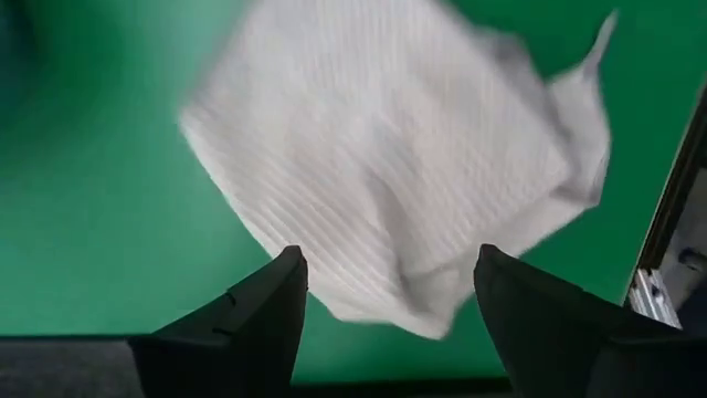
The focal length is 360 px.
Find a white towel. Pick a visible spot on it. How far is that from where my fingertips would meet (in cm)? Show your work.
Where the fingertips would meet: at (390, 265), depth ≈ 11.0 cm
White towel: at (393, 149), depth ≈ 22.0 cm
Ahead = object depth - fingertip depth = 22.0 - 11.0 = 11.0 cm
Right of the fingertips ≈ 1.2 cm
Down from the fingertips ≈ -5.1 cm
Distance = sqrt(ahead^2 + right^2 + down^2) = sqrt(11.0^2 + 1.2^2 + (-5.1)^2) = 12.2 cm
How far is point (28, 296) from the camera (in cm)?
24.8
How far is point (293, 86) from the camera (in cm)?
22.2
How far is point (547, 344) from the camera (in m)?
0.07
